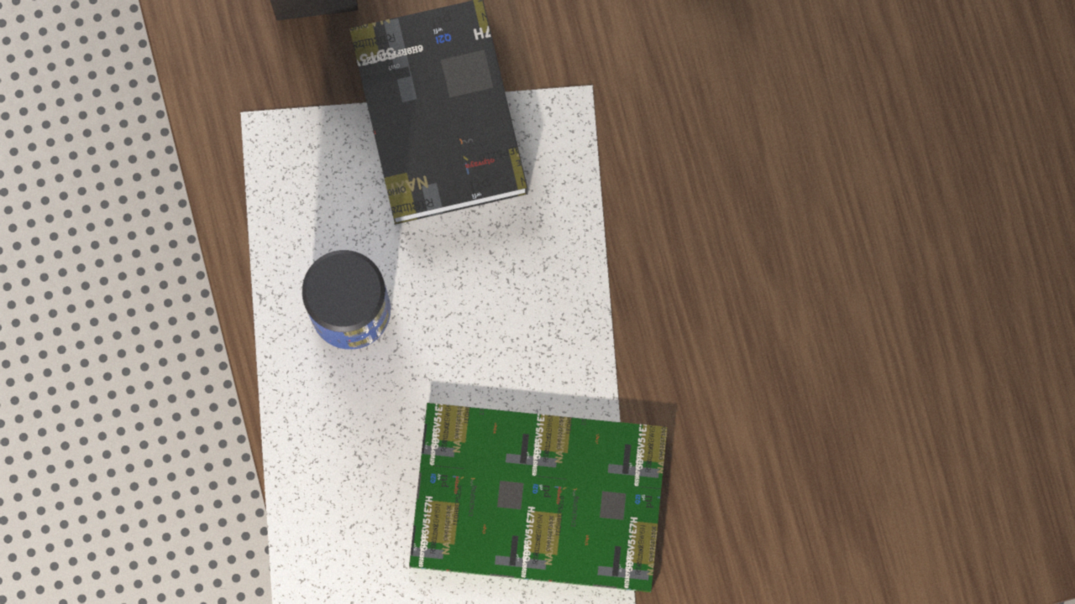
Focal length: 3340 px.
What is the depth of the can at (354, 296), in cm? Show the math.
Physical span ~ 7.2 cm
Edge pixels: (307, 312), (384, 287)
Span in pixels = sqrt((384 - 307)**2 + (312 - 287)**2) = 81 px
Depth = focal length * physical span / span in pixels = 3340 * 7.2 / 81 = 296.9 cm
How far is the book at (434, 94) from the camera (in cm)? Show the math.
Physical span ~ 18.9 cm
Edge pixels: (416, 12), (461, 209)
Span in pixels = sqrt((461 - 416)**2 + (209 - 12)**2) = 202 px
Depth = focal length * physical span / span in pixels = 3340 * 18.9 / 202 = 312.5 cm
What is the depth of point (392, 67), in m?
3.06
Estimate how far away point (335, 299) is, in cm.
294.7
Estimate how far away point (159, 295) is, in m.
3.71
